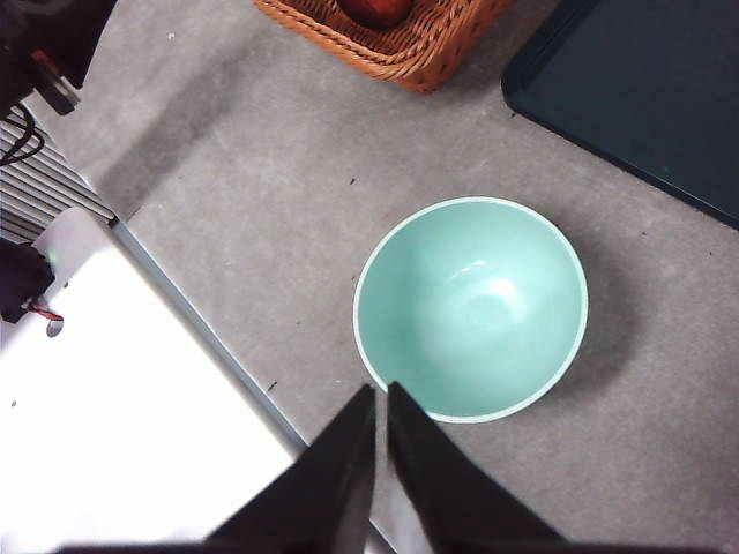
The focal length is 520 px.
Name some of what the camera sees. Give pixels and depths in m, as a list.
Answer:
- empty teal bowl (470, 307): 0.317 m

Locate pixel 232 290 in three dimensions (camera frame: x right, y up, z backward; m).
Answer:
(-0.109, -0.011, -0.390)

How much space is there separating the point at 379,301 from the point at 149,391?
0.658ft

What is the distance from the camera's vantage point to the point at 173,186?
1.479ft

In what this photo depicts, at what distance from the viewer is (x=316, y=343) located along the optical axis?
349 mm

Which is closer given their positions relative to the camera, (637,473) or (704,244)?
(637,473)

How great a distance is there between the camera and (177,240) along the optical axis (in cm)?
42.7

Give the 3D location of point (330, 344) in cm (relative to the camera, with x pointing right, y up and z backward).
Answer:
(-3.2, -4.6, -34.5)

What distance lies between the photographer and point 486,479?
0.263 ft

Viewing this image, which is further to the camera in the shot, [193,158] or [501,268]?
[193,158]

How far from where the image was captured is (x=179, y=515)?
34.1cm

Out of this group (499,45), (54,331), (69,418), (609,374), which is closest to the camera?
(609,374)

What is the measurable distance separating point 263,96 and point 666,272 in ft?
1.11

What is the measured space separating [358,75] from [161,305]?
9.42 inches

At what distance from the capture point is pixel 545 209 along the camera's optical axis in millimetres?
324

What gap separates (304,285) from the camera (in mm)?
368

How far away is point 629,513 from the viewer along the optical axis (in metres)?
0.26

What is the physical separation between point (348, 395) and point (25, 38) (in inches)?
12.41
